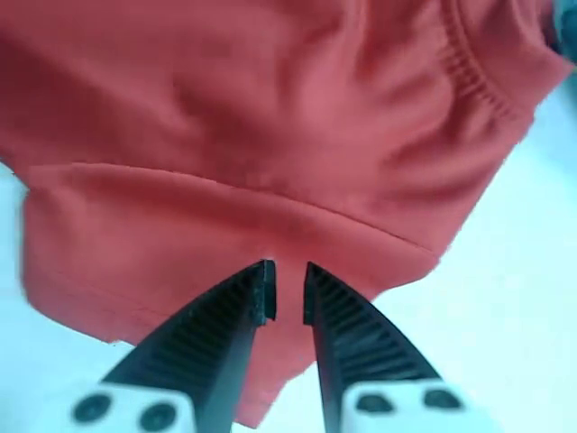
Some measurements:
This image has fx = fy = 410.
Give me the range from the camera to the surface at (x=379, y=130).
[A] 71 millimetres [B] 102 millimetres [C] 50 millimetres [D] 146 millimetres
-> D
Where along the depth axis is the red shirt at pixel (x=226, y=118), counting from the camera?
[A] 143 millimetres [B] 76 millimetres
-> A
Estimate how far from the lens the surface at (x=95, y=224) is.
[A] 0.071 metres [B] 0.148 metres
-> B
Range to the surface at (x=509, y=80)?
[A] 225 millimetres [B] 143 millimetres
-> B
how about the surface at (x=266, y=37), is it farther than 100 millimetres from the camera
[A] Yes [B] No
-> A
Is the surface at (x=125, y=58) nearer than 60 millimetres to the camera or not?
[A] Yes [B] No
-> B
